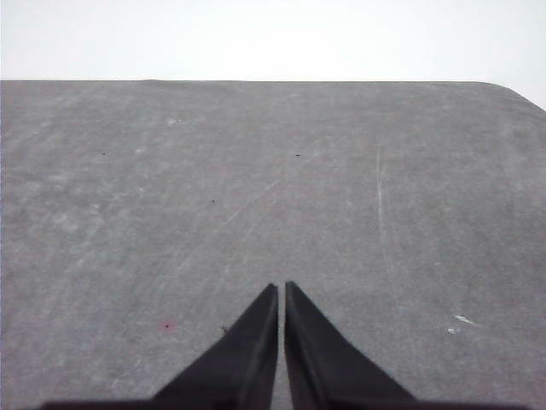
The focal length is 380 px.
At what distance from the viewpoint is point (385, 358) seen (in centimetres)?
23.2

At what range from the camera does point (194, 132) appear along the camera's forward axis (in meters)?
0.503

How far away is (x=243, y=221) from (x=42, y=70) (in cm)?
56.9

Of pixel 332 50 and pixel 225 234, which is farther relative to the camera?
pixel 332 50

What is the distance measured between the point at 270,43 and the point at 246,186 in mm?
367

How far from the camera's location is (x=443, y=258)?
12.02 inches

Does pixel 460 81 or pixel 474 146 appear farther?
pixel 460 81

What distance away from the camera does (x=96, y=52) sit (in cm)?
66.5

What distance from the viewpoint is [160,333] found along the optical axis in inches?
9.63

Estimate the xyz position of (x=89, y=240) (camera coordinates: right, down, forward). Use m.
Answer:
(-0.158, 0.030, 0.320)

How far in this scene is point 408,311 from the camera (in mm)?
261

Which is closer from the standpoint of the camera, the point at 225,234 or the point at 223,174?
the point at 225,234

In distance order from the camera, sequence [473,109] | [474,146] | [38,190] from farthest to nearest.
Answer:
[473,109], [474,146], [38,190]

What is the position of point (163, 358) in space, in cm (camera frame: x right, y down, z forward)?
(-7.0, 9.2, 23.1)

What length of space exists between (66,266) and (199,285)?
105mm

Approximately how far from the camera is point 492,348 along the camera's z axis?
0.238 m

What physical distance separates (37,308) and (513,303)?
32.3cm

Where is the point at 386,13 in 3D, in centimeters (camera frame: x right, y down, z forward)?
(17.2, -31.0, 63.2)

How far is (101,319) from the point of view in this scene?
0.833 feet

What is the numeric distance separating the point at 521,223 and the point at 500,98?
1.198 feet

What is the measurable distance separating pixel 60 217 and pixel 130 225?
0.220 ft

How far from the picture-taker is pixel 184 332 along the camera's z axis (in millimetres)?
246

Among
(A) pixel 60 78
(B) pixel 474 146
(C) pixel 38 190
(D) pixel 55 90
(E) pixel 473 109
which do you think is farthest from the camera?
(A) pixel 60 78
